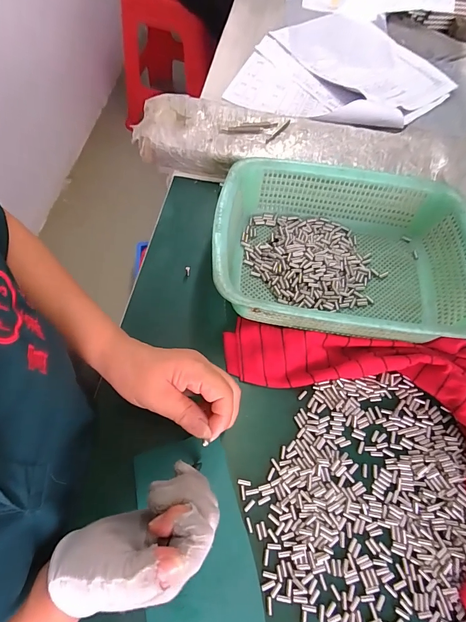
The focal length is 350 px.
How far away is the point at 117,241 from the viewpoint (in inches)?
58.53

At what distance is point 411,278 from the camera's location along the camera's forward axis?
1.530ft

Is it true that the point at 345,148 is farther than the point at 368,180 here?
Yes

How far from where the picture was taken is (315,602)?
29.3 cm

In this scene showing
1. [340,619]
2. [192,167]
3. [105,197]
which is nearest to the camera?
[340,619]

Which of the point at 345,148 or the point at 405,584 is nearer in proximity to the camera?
the point at 405,584

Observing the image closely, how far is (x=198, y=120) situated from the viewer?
51.3 centimetres

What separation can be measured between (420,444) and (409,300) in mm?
175

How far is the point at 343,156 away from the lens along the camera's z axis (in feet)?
1.71

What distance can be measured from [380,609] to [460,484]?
5.66 inches

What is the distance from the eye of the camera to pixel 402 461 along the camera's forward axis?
0.36 metres

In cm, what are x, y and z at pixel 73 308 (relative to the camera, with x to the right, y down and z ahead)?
(-14.9, -0.1, 32.2)

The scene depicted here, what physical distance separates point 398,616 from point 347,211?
45.0cm

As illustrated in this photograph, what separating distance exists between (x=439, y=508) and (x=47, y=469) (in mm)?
362

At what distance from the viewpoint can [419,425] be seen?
15.02 inches

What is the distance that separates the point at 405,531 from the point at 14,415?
1.182ft

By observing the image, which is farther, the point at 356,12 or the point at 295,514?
the point at 356,12

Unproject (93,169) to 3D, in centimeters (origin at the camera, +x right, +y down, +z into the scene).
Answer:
(-57.4, -57.0, 146.1)

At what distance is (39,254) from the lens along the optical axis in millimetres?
350

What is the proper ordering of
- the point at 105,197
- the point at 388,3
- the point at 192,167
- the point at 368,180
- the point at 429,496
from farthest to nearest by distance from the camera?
1. the point at 105,197
2. the point at 388,3
3. the point at 192,167
4. the point at 368,180
5. the point at 429,496

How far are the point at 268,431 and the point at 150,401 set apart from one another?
0.456ft

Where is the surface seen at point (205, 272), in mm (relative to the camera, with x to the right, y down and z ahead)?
(-35, -46, 438)

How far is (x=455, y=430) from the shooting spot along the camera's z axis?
38.4 centimetres
